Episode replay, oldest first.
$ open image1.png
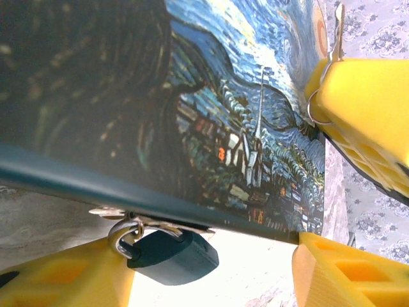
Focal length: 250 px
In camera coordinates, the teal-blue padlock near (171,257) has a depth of 2.9 inches.
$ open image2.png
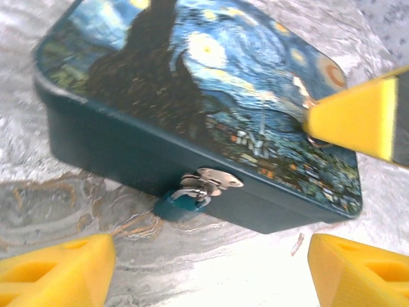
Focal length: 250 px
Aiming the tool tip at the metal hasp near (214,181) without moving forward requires 0.1 inches right and 0.3 inches up.
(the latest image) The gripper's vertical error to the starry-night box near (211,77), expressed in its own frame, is 2.1 inches up.
